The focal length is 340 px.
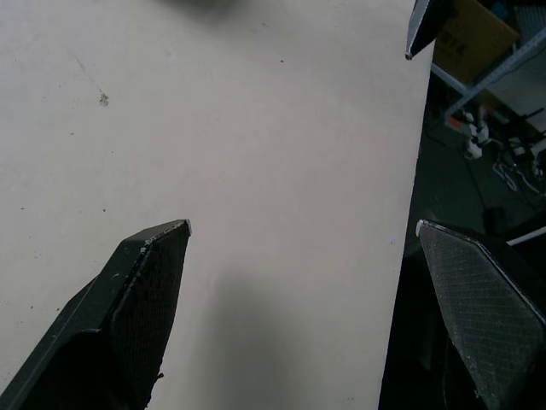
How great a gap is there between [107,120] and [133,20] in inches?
2.50

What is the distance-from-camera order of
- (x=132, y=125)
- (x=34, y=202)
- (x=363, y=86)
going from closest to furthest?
(x=34, y=202), (x=132, y=125), (x=363, y=86)

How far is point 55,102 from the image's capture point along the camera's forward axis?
12.8 cm

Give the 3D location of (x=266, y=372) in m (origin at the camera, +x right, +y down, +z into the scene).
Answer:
(-0.002, 0.055, 0.108)

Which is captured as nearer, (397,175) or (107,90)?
(107,90)

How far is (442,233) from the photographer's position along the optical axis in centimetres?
9.0

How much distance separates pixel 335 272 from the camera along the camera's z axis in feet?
0.461

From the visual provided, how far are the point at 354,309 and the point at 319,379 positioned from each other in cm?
3.2

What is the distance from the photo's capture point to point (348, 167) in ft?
0.576

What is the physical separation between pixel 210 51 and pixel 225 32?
1.8cm

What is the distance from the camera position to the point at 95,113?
0.133 meters

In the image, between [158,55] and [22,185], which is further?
[158,55]

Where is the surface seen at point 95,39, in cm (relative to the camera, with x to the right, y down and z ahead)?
(-7.9, -7.4, 14.9)

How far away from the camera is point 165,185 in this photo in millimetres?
129

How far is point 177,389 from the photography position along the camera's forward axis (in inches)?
3.73

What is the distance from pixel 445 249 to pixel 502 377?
0.032 metres

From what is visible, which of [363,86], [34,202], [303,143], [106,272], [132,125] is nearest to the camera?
[106,272]

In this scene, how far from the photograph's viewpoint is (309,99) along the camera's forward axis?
0.187 m

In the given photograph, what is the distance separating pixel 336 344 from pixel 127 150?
0.109 metres

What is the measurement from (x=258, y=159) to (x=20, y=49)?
0.344ft

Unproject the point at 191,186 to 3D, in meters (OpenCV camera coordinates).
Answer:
(-0.032, -0.007, 0.133)

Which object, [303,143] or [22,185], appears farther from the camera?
[303,143]

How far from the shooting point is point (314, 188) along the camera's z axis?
0.158m
